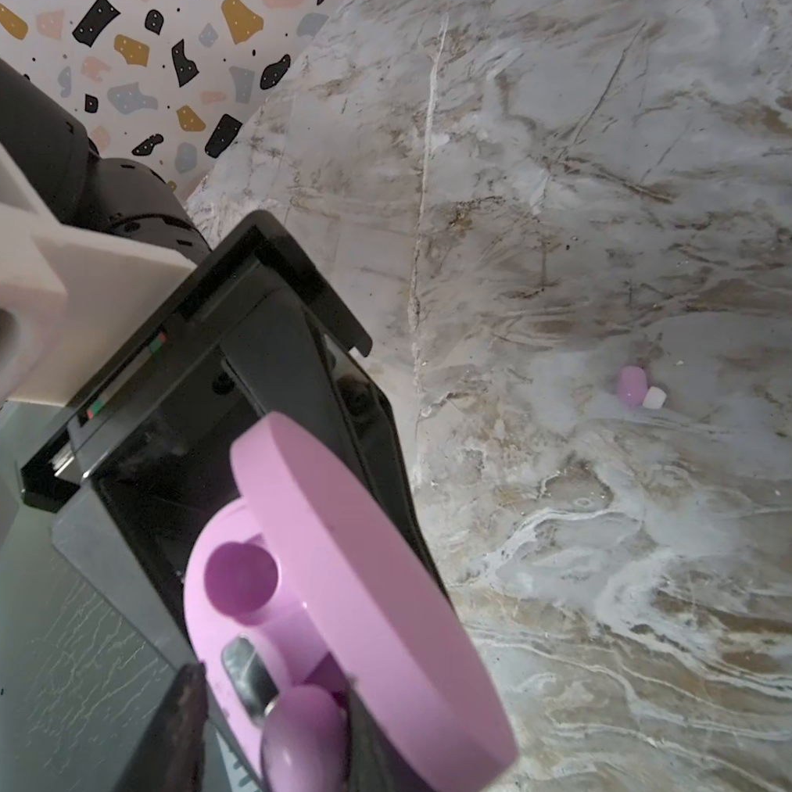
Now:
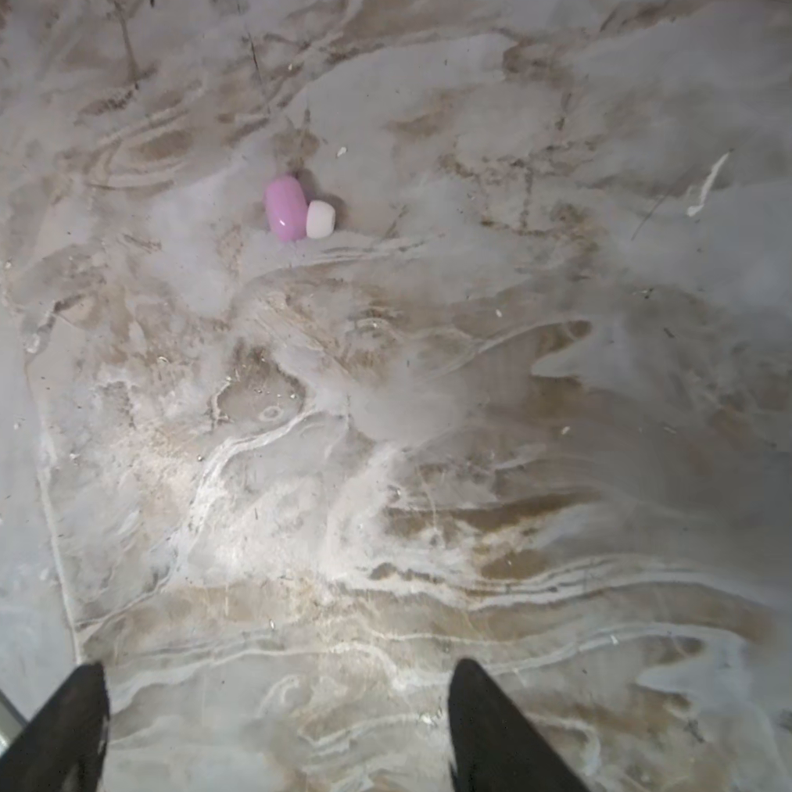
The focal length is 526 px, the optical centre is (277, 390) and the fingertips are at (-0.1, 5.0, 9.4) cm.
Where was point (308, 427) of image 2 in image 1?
[609, 519]
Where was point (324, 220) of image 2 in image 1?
[658, 399]
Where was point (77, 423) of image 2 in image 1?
[441, 465]
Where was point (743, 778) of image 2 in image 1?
out of view
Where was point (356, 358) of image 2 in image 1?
[657, 488]
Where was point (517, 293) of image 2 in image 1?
out of view
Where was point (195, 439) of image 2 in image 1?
[523, 500]
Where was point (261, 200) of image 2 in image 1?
[613, 375]
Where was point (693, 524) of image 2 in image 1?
out of view
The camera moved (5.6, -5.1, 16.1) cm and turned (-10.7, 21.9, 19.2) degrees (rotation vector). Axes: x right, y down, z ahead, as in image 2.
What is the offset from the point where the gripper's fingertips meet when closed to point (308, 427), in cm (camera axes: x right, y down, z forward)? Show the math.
Match in image 1: (609, 519)
Lens distortion: small, but non-square pixels can throw off triangulation
Depth ~ 19.3 cm
Right of the camera = (x - centre x) * depth / focal length = (308 - 277) * 19.3 / 526 = 1.1 cm
Down from the camera = (y - centre y) * depth / focal length = (427 - 390) * 19.3 / 526 = 1.4 cm
Offset = (right, down, depth) - fingertips = (1.1, 1.4, 19.3) - (-0.1, 5.0, 9.4) = (1.2, -3.6, 9.9) cm
Would closing now pinch that exact spot? no
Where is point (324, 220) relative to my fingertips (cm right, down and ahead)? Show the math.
Match in image 1: (658, 399)
Lens distortion: small
Without the rotation = (658, 399) rotated by (10.7, -21.9, -19.2) degrees = (388, 228)
Disparity in x = 388 - 324 = 64 px
Pixels from centre = 388 - 277 = 111 px
Depth = (focal length * move right - pixels from centre * move ahead) / disparity = (526 * 5.6 - 111 * 16.1) / 64 = (2945.6 - 1787.1) / 64 = 1158.5 / 64 = 18.1 cm
Right of the camera ~ 1.6 cm
Down from the camera ~ -5.5 cm
Offset = (right, down, depth) - fingertips = (1.6, -5.5, 18.1) - (-0.1, 5.0, 9.4) = (1.7, -10.5, 8.7) cm
Would closing now pinch that exact spot? no
